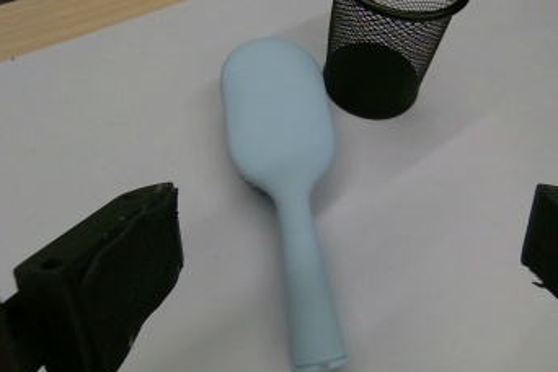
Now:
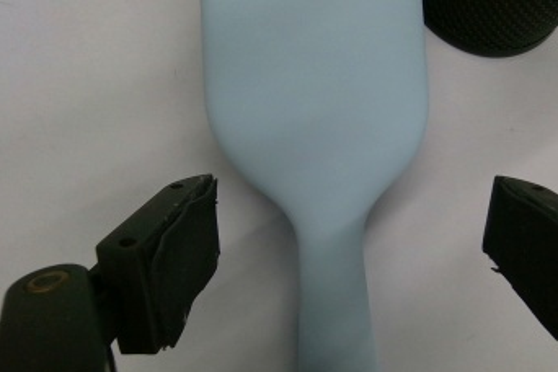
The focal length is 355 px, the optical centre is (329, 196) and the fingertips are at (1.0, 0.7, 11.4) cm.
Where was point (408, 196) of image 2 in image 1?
[338, 195]
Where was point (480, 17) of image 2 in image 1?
[366, 94]
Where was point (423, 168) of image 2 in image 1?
[344, 181]
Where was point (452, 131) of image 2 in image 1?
[359, 159]
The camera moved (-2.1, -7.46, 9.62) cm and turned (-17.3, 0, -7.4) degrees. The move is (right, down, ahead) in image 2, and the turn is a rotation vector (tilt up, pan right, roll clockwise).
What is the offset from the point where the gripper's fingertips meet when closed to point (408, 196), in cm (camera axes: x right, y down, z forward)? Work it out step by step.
Same point in image 1: (338, 195)
Lens distortion: small
With the camera's turn undone = (338, 195) rotated by (17.3, 0, 7.4) degrees = (346, 86)
Disparity in y = 86 - 196 = -110 px
Pixels from centre = 86 - 196 = -110 px
Depth = (focal length * move down - pixels from centre * move ahead) / disparity = (355 * (-7.46) - (-110) * 9.62) / (-110) = (-2648.3 - (-1058.2)) / (-110) = -1590.1 / (-110) = 14.5 cm
Right of the camera = (x - centre x) * depth / focal length = (408 - 329) * 14.5 / 355 = 3.2 cm
Down from the camera = (y - centre y) * depth / focal length = (196 - 196) * 14.5 / 355 = 0.0 cm
From the fingertips = (right, down, depth) - fingertips = (3.2, 0.0, 14.5) - (1.0, 0.7, 11.4) = (2.2, -0.7, 3.1) cm
If I closed now, would that point be between the fingertips? no
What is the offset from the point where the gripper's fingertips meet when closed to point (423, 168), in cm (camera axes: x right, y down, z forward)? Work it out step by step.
Same point in image 1: (344, 181)
Lens distortion: small
With the camera's turn undone = (344, 181) rotated by (17.3, 0, 7.4) degrees = (354, 71)
Disparity in y = 71 - 168 = -97 px
Pixels from centre = 71 - 196 = -125 px
Depth = (focal length * move down - pixels from centre * move ahead) / disparity = (355 * (-7.46) - (-125) * 9.62) / (-97) = (-2648.3 - (-1202.5)) / (-97) = -1445.8 / (-97) = 14.9 cm
Right of the camera = (x - centre x) * depth / focal length = (423 - 329) * 14.9 / 355 = 3.9 cm
Down from the camera = (y - centre y) * depth / focal length = (168 - 196) * 14.9 / 355 = -1.2 cm
From the fingertips = (right, down, depth) - fingertips = (3.9, -1.2, 14.9) - (1.0, 0.7, 11.4) = (2.9, -1.9, 3.5) cm
If I closed now, would that point be between the fingertips? no
